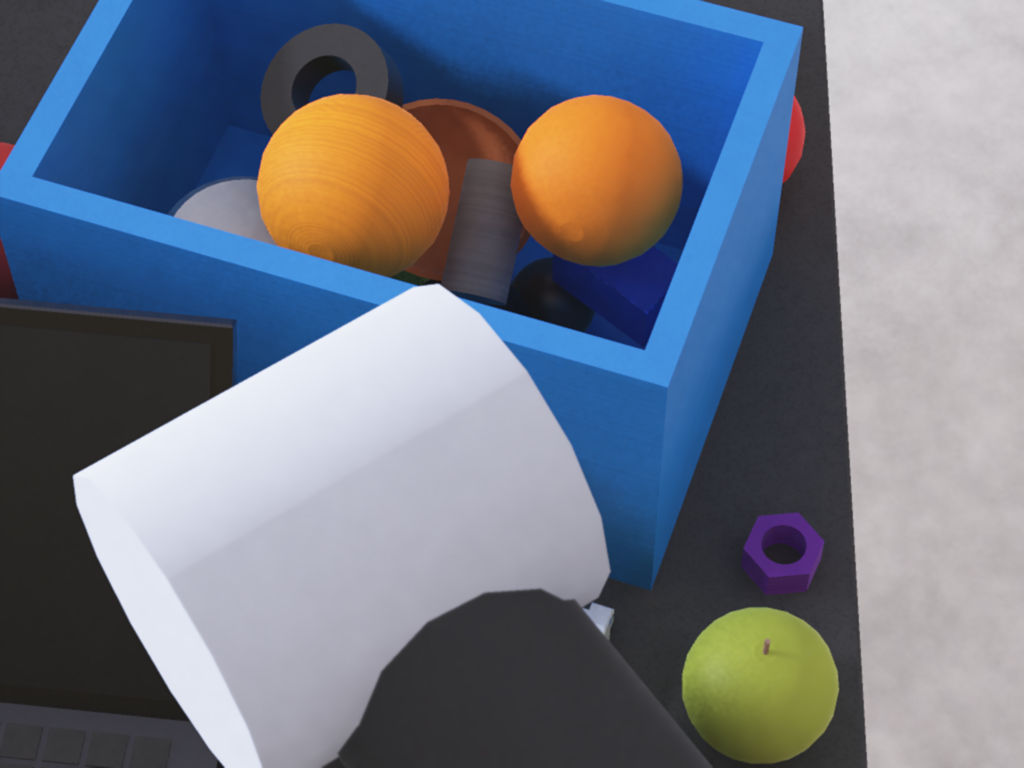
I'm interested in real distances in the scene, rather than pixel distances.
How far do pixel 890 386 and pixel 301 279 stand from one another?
4.415 feet

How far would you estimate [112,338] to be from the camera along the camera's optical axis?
3.389 feet

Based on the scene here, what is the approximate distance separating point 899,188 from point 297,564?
2008 mm

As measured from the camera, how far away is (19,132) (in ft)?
4.269

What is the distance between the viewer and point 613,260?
1101 mm

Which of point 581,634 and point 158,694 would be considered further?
point 158,694

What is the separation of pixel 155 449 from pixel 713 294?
590 millimetres

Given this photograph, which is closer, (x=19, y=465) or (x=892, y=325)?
(x=19, y=465)

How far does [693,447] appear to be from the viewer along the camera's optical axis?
115.7 centimetres

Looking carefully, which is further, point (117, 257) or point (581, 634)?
point (117, 257)

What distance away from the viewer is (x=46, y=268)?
110.1 centimetres

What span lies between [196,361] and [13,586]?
13.9 cm

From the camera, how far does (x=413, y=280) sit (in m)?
1.230

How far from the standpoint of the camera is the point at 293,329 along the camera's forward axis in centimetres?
107.2

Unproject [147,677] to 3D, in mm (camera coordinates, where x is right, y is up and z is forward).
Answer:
(-158, -127, 1098)

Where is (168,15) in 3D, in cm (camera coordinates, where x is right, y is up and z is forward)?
(-15.9, 17.1, 117.3)

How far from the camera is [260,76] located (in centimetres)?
125.5
